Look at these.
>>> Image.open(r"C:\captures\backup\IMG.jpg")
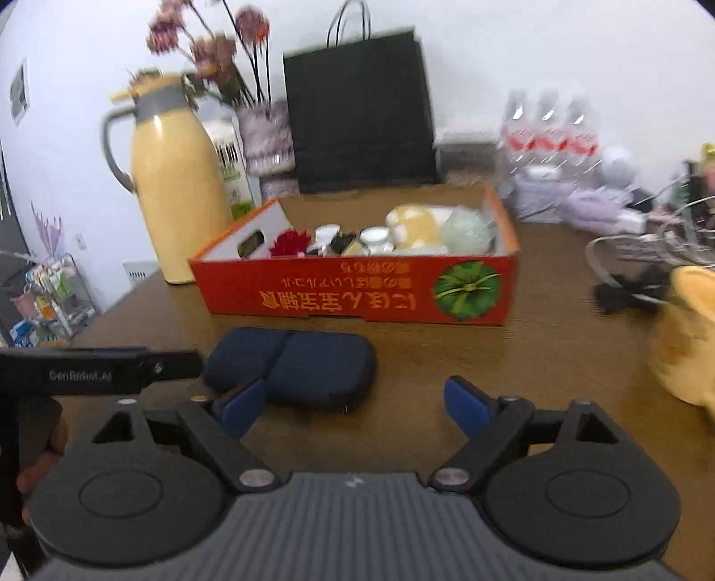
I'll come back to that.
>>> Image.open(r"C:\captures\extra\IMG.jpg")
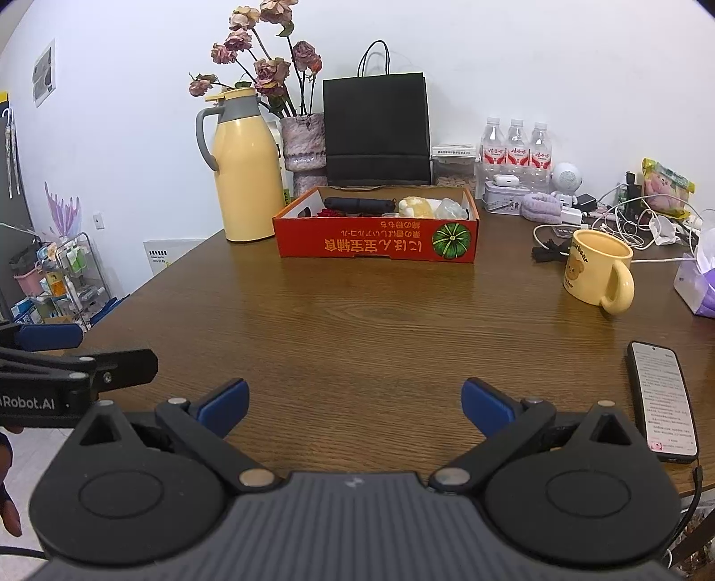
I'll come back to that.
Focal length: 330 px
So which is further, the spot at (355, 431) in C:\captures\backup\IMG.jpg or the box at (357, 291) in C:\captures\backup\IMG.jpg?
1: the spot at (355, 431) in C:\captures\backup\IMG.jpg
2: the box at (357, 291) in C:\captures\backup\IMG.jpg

2

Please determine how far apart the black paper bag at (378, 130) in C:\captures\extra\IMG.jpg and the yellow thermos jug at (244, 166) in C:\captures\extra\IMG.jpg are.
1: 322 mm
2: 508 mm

1

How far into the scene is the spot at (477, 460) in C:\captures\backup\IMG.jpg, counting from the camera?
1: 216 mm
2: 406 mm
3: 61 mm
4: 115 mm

3

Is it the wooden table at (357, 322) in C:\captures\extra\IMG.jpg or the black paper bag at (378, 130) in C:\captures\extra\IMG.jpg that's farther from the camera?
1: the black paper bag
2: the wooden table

1

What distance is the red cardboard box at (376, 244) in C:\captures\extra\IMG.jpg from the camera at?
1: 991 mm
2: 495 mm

2

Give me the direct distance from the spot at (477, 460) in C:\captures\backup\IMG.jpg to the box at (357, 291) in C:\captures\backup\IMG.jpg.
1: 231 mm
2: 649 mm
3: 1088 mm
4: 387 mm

1

